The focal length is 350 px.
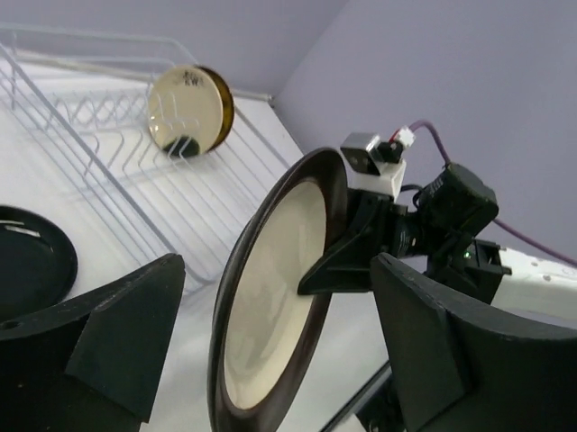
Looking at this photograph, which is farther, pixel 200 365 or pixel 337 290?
pixel 200 365

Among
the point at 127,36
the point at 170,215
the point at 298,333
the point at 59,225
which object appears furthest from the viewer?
the point at 127,36

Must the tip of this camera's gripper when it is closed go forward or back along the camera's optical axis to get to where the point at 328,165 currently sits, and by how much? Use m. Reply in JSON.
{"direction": "forward", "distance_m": 0.117}

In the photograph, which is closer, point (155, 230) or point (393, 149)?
point (393, 149)

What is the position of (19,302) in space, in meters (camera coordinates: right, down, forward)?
(-0.278, 0.084, 0.357)

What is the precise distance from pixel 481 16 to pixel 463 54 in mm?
72

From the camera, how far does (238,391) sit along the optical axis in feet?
0.810

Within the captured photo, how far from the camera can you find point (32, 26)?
545 mm

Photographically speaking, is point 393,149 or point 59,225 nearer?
point 393,149

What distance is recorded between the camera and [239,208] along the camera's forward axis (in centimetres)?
65.4

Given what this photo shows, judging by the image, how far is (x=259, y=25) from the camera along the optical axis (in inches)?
30.83

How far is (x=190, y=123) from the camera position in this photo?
0.591 metres

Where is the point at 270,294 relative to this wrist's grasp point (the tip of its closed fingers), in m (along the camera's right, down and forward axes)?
(-0.011, 0.044, 0.138)

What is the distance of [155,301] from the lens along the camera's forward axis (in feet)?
0.393

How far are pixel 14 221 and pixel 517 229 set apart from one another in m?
0.839

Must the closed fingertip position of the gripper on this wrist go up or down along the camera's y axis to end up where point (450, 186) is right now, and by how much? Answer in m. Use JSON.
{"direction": "up", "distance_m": 0.052}

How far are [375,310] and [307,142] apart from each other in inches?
19.82

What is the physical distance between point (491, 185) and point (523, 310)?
0.402m

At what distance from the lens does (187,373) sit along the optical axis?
0.426 meters

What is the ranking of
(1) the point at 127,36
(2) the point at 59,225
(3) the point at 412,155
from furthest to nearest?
(3) the point at 412,155
(1) the point at 127,36
(2) the point at 59,225

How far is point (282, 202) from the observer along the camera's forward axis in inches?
10.19

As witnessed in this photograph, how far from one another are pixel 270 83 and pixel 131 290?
965 millimetres

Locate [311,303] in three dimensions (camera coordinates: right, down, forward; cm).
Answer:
(2.0, 8.1, 34.5)

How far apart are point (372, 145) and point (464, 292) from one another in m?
0.200

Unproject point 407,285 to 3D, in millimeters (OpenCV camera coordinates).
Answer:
(35, 19, 105)

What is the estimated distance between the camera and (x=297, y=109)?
1000 millimetres

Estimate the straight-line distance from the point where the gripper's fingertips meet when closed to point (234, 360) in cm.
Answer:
13.4
